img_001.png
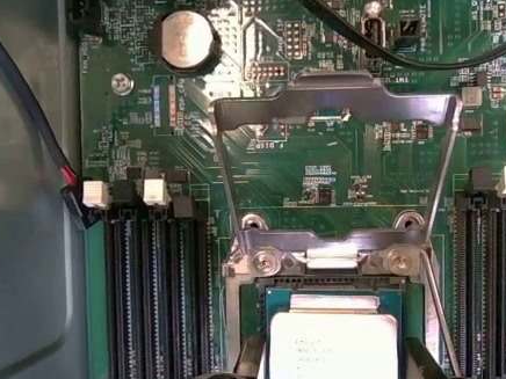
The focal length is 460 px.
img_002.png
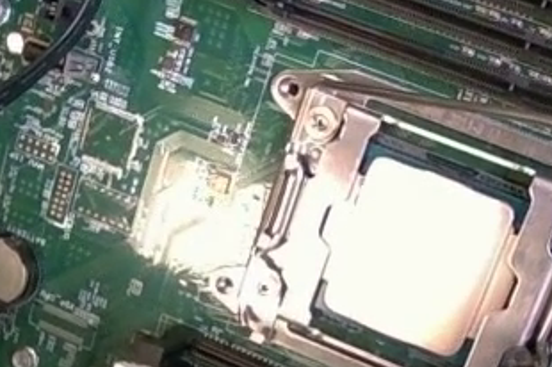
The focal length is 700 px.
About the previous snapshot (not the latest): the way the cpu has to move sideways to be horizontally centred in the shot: left.
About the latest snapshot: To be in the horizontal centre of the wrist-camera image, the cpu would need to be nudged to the left.
